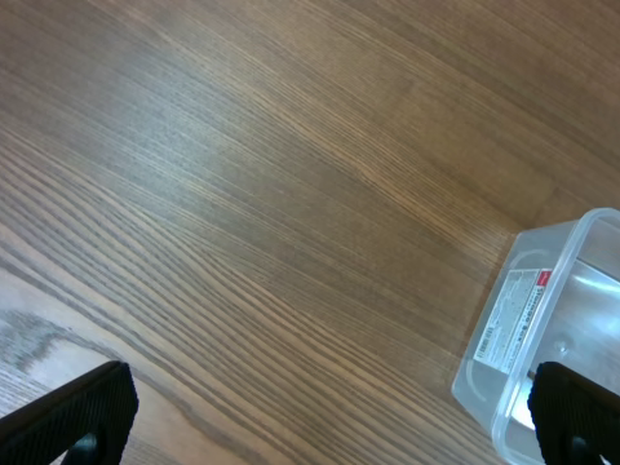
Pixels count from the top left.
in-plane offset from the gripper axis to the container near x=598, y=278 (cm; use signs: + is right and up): [24.2, -13.4]
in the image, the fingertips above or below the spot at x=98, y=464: above
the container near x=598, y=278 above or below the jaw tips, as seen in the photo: above
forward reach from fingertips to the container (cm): 25.7
